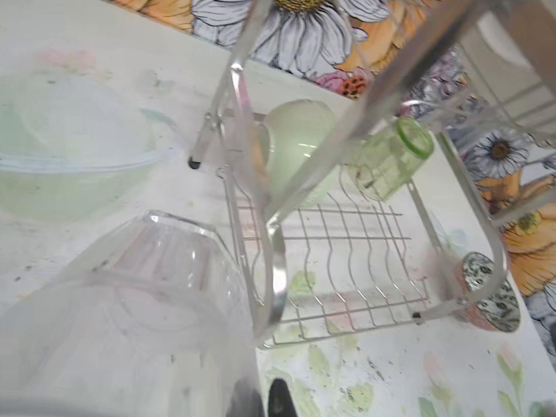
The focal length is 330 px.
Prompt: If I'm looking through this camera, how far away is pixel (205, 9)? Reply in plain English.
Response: The depth is 55.7 cm.

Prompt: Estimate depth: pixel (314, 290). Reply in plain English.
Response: About 43.3 cm.

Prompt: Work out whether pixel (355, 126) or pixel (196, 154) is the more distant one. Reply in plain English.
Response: Probably pixel (196, 154).

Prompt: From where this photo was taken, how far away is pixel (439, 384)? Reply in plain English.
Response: About 46.2 cm from the camera.

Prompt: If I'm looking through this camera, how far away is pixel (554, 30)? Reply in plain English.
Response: Close to 11.6 cm.

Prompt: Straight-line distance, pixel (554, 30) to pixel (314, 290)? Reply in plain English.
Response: About 35.5 cm, straight-line.

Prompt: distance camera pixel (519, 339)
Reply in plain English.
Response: It's 60.3 cm away.

